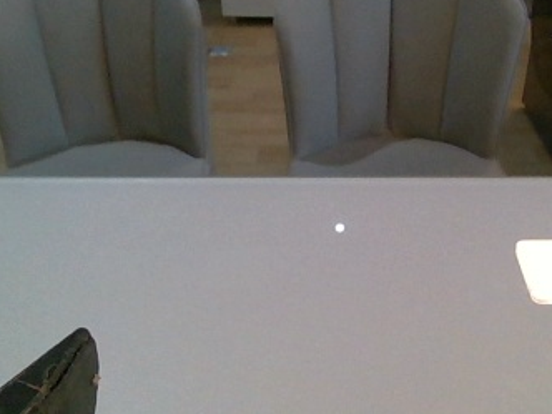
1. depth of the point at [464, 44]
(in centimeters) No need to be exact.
115 centimeters
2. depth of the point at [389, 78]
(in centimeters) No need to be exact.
127 centimeters
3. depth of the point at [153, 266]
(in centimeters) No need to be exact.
70 centimeters
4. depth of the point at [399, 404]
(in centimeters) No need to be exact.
52 centimeters
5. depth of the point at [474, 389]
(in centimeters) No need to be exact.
53 centimeters
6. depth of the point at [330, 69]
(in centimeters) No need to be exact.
124 centimeters
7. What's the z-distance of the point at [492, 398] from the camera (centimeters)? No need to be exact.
53 centimeters
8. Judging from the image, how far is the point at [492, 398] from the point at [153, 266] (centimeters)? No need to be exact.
36 centimeters
